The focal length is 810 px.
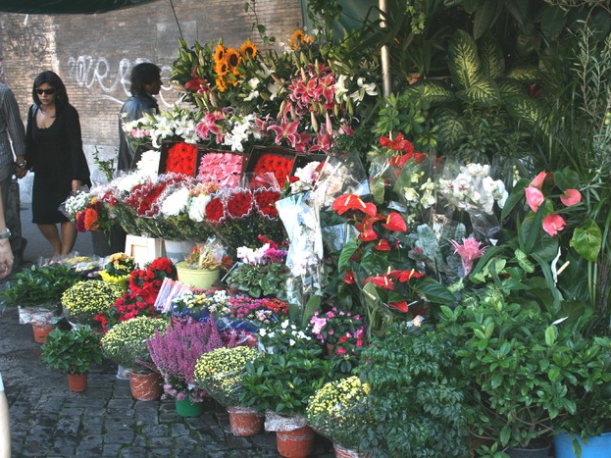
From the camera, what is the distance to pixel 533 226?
3649 mm

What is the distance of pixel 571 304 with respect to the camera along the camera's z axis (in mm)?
3624

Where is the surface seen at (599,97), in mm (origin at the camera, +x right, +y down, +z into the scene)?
(1371, -613, 3776)

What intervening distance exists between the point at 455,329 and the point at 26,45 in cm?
1252

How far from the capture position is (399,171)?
13.6 feet

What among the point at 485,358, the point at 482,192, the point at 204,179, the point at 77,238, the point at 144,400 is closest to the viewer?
the point at 485,358

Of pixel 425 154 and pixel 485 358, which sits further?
pixel 425 154

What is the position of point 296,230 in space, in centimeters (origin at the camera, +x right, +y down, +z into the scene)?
(-5, 1, 429)

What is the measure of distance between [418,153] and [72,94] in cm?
1049

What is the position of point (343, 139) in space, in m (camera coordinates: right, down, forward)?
(0.22, -0.52, 4.76)

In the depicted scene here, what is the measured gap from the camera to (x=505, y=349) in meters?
3.24

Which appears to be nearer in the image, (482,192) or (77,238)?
(482,192)

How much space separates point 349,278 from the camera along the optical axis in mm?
4083

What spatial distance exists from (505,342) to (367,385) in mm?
633

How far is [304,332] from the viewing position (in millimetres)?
4102

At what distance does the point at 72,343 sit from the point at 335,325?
5.18ft

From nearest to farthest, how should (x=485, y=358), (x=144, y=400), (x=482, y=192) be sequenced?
(x=485, y=358), (x=482, y=192), (x=144, y=400)

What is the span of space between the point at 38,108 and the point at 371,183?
4.30 metres

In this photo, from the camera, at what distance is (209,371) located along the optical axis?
3959mm

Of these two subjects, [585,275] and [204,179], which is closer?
[585,275]

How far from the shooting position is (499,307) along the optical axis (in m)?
3.45

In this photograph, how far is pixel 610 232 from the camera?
359cm

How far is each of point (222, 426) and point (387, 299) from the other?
115 cm
